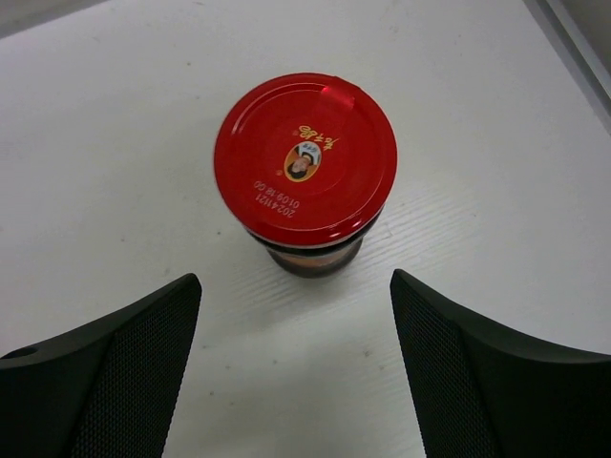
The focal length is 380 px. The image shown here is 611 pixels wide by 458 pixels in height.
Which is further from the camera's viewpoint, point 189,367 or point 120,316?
point 189,367

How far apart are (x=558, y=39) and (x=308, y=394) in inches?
13.06

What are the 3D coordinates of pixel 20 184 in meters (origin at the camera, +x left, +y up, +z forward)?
(0.216, 0.036, 0.280)

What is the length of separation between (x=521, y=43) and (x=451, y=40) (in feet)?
0.181

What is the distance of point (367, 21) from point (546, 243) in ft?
0.714

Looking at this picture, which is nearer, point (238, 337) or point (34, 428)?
point (34, 428)

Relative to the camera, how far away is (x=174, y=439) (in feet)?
0.781

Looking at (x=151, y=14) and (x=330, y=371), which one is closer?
(x=330, y=371)

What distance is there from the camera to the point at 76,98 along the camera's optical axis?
0.294 meters

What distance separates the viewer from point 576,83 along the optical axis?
0.933 feet

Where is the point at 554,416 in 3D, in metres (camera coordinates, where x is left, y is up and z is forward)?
(-0.037, -0.027, 0.055)

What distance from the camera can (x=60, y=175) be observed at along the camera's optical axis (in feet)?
0.919

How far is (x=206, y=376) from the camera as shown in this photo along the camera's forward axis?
246 millimetres

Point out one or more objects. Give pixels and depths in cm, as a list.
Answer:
- red-lidded dark jar (305, 163): 13.2 cm

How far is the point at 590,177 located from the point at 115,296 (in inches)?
13.63

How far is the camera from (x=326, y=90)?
138 millimetres

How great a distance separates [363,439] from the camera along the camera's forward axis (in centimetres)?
23.4

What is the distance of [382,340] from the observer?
0.247 metres
